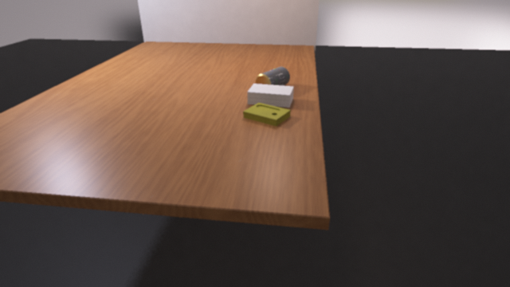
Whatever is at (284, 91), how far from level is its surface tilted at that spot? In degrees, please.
2 deg
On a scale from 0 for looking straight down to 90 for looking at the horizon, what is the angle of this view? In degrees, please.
62 deg
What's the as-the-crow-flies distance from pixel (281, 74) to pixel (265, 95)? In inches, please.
6 inches
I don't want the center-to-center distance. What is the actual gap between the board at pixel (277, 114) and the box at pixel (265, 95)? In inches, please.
1 inch
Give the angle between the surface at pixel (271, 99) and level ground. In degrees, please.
90 deg
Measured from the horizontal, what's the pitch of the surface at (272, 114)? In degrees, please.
2 deg
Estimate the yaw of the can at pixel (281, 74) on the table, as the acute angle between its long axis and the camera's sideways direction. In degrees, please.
52 deg
